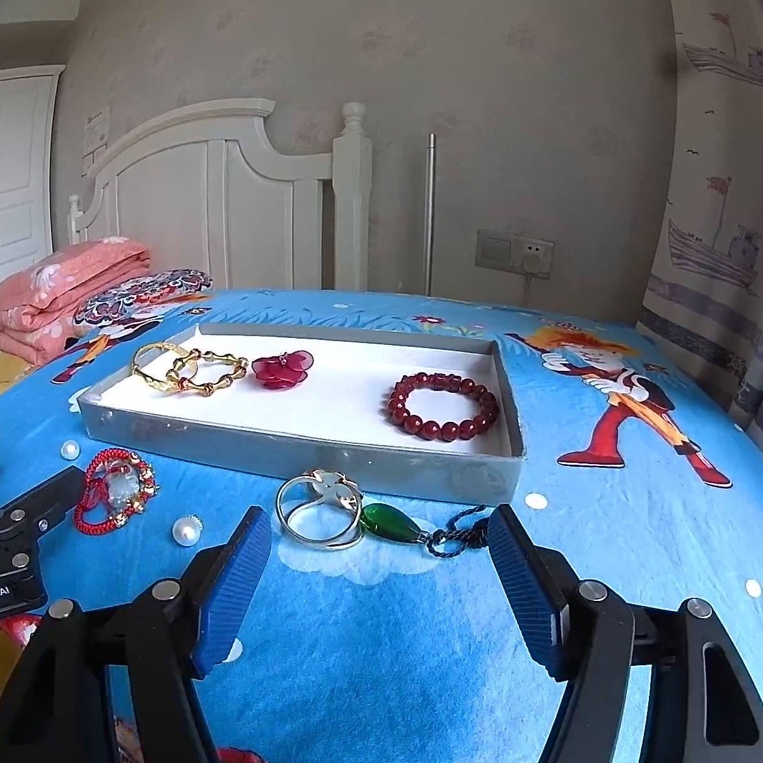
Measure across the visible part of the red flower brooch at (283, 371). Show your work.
Physical size ≈ 4.3 cm
Edges: (256, 376), (311, 366)
Size in pixels = √((311 − 256)² + (376 − 366)²) = 56 px
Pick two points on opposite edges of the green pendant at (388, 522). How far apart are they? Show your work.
Physical size ≈ 3.0 cm
Edges: (361, 513), (422, 534)
Size in pixels = √((422 − 361)² + (534 − 513)²) = 65 px
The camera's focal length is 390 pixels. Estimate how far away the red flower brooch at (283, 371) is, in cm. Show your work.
Depth = focal length × physical size / size in pixels = 390 × 4.3 / 56 = 29.9 cm
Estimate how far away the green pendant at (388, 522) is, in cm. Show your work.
Depth = focal length × physical size / size in pixels = 390 × 3.0 / 65 = 18.0 cm
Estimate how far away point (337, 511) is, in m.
0.188
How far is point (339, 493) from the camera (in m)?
0.185
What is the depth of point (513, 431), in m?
0.208
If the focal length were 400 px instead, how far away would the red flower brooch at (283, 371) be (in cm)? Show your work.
Depth = focal length × physical size / size in pixels = 400 × 4.3 / 56 = 30.7 cm
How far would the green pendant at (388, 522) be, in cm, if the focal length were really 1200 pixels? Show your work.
Depth = focal length × physical size / size in pixels = 1200 × 3.0 / 65 = 55.4 cm
